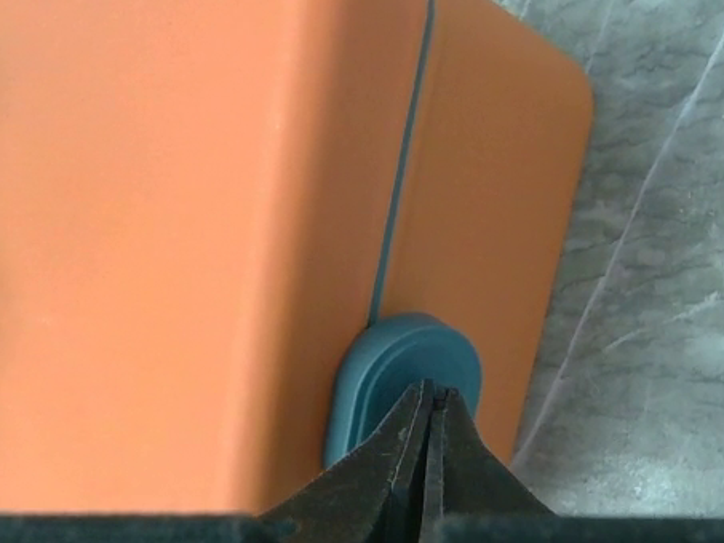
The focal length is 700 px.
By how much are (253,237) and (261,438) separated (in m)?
0.041

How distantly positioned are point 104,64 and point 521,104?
110 millimetres

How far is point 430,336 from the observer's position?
160 mm

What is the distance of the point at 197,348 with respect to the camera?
0.150 m

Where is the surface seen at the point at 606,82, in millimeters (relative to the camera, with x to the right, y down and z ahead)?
(89, -69, 247)

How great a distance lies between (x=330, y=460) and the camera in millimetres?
157

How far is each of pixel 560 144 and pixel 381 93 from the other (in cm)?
10.9

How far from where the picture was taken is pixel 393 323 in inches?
6.30

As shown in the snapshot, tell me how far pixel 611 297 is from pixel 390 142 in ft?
0.444

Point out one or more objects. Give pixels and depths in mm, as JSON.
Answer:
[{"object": "latch", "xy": [385, 356], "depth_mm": 154}]

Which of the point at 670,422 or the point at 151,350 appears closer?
the point at 151,350

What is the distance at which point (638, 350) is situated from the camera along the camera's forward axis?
243mm

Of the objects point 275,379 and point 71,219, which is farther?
point 71,219

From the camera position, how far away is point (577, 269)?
256mm

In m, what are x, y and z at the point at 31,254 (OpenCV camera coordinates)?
(-0.081, -0.004, 0.185)

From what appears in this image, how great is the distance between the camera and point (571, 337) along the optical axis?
258 mm

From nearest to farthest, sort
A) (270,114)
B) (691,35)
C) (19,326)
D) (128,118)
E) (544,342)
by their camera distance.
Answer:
(270,114) < (128,118) < (19,326) < (691,35) < (544,342)

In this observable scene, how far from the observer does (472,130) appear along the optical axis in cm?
18.1
